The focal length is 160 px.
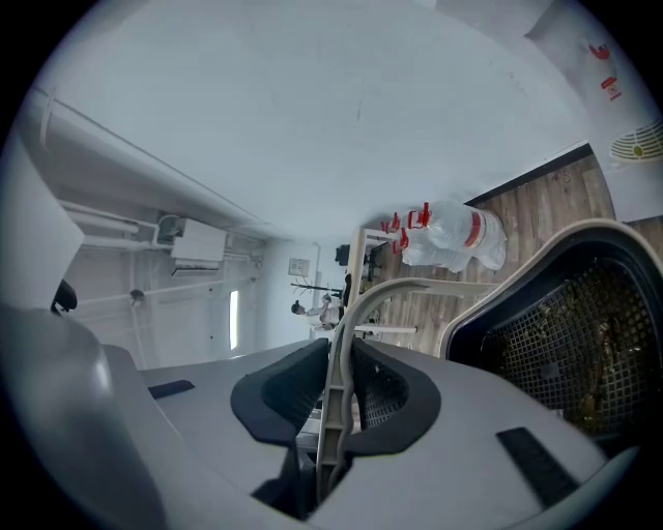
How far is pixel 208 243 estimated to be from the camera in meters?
2.129

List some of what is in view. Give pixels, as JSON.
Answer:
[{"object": "distant person", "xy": [316, 314]}]

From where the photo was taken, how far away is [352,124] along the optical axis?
46.7 cm

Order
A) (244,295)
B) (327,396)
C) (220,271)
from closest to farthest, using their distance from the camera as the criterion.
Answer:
(327,396), (220,271), (244,295)

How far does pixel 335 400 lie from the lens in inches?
3.26

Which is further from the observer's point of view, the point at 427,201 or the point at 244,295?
the point at 244,295

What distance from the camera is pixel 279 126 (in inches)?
19.72

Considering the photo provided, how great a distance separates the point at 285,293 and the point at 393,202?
321.4cm

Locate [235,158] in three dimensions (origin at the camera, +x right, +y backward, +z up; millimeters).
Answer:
(-598, -730, 598)

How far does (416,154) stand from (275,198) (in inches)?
45.17

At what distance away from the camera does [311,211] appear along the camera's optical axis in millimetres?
1513

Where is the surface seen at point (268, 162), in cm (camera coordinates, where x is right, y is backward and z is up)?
(-39.3, -76.9, 56.4)

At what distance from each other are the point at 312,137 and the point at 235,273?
3341 mm

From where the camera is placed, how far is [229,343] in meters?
2.845

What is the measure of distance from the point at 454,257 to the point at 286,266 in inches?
132.95

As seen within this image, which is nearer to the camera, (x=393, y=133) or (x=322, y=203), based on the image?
(x=393, y=133)

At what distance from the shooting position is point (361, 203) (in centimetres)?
118.2

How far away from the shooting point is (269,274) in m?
3.634
